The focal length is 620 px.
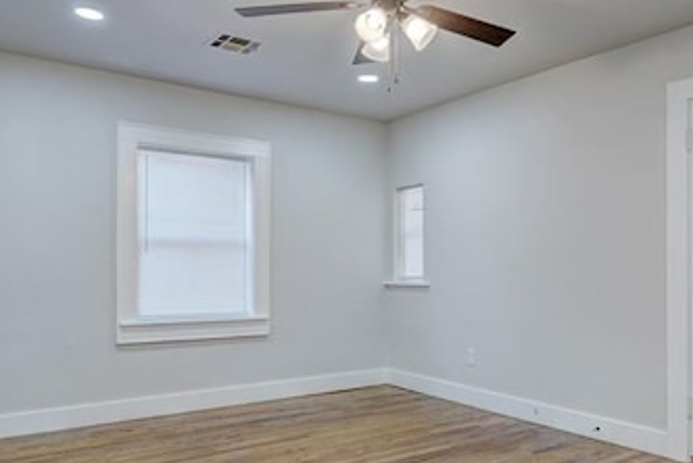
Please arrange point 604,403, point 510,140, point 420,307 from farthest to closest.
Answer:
point 420,307, point 510,140, point 604,403

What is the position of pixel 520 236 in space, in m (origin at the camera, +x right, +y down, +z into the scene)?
(1.34, 0.05, 4.65)

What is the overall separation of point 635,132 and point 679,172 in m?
0.42

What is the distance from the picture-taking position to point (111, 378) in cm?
470

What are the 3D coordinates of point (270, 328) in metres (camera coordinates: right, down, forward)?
(-0.64, 0.85, 5.40)

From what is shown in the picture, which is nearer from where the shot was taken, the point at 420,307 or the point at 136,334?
the point at 136,334

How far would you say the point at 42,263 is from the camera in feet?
14.8

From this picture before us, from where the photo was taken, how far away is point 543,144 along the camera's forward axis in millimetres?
4492

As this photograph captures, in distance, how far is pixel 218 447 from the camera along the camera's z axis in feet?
13.0

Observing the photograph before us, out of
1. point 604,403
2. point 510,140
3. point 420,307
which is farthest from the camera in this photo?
point 420,307

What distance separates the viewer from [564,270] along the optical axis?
427 centimetres

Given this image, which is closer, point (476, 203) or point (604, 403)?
point (604, 403)

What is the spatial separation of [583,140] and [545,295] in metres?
1.12

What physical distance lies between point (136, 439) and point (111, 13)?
8.74 feet

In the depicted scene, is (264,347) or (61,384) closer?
(61,384)

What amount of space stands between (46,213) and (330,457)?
2.63 metres

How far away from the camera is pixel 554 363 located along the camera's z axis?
4306mm

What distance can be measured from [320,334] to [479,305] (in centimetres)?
152

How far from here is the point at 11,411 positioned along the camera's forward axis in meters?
4.35

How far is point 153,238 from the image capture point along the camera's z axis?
5.00 metres

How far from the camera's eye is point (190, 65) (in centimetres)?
460

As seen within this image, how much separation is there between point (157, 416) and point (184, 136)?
2187 mm

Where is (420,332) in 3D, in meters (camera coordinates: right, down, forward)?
(0.70, 0.94, 5.62)
